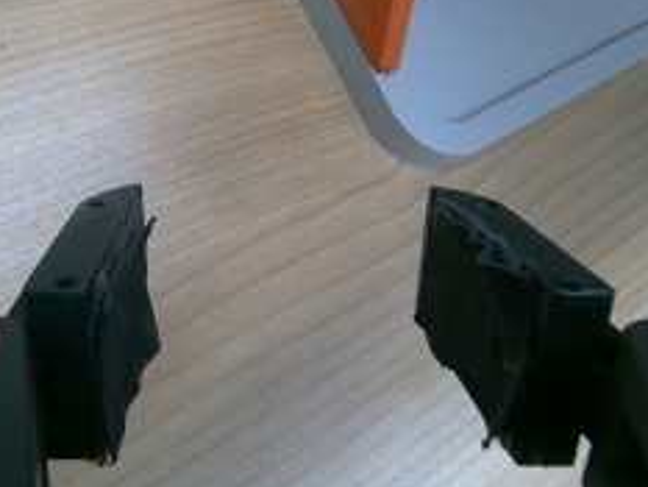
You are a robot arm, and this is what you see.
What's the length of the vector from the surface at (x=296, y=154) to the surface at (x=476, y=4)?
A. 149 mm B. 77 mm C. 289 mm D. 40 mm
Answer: B
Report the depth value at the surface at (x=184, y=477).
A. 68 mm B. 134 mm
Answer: B
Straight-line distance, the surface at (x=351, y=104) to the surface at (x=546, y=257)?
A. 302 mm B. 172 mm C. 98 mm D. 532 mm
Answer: C
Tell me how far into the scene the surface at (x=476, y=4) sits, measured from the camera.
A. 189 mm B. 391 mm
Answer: A
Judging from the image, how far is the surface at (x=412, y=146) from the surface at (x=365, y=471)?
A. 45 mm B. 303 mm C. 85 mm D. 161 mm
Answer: C
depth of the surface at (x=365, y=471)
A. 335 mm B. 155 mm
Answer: B
